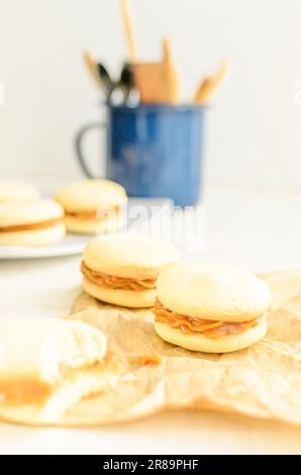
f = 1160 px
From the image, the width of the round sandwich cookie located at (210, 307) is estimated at 6.3 cm.
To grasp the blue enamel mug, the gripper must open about 8.0 cm.
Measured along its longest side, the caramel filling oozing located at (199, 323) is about 5.8 cm.
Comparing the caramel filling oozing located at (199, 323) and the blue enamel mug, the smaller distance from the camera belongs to the caramel filling oozing.
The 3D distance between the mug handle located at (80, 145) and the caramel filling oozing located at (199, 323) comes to 39.4 cm.
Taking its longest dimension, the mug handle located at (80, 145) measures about 4.6 cm.
